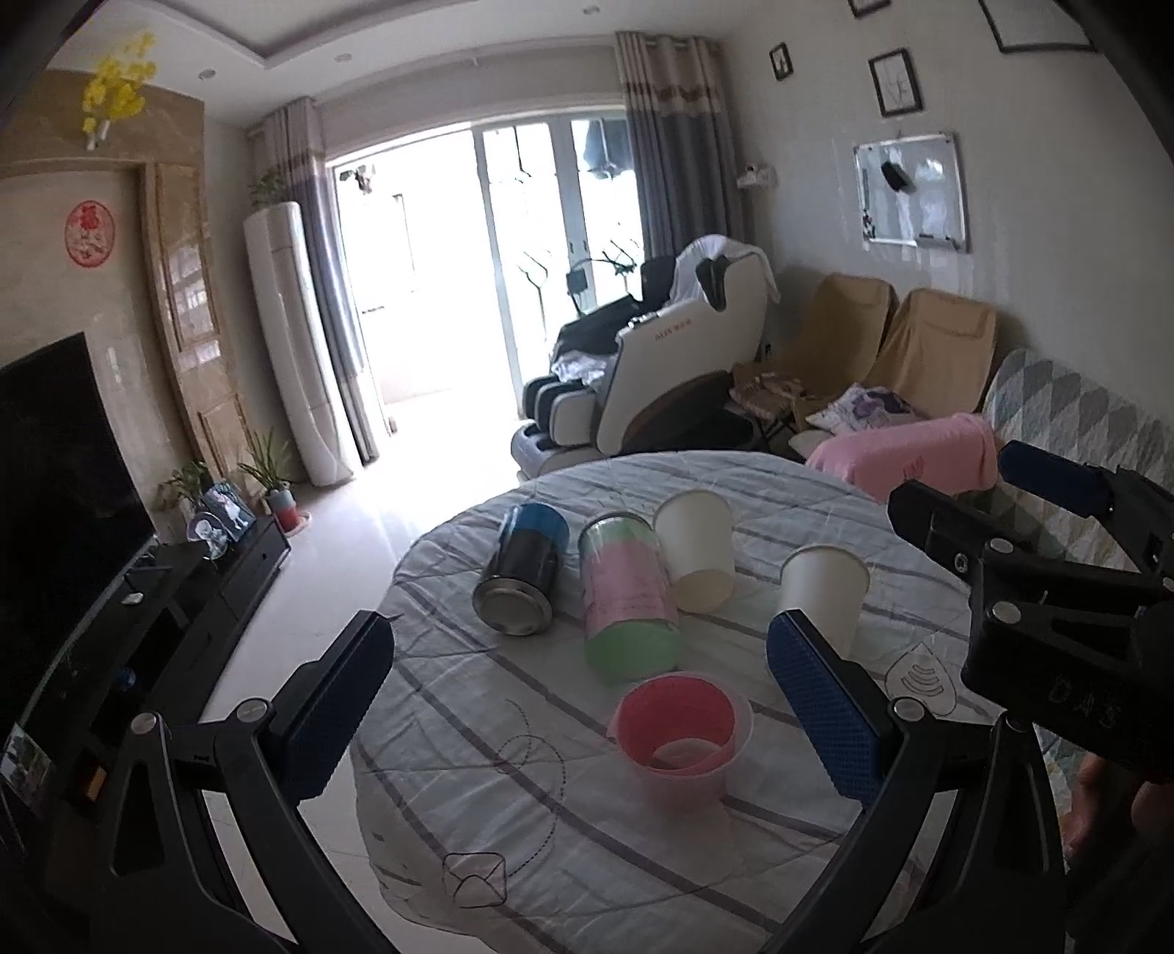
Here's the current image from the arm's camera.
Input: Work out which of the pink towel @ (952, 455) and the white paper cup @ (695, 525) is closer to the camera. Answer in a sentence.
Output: The nearer to the camera, of the pink towel @ (952, 455) and the white paper cup @ (695, 525), is the white paper cup.
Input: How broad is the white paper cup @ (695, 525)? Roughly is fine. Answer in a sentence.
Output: The true width of the white paper cup @ (695, 525) is 0.06 m.
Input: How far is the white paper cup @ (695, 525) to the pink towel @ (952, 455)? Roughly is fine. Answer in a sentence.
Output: Measured point to point, the white paper cup @ (695, 525) and the pink towel @ (952, 455) are 0.95 m apart.
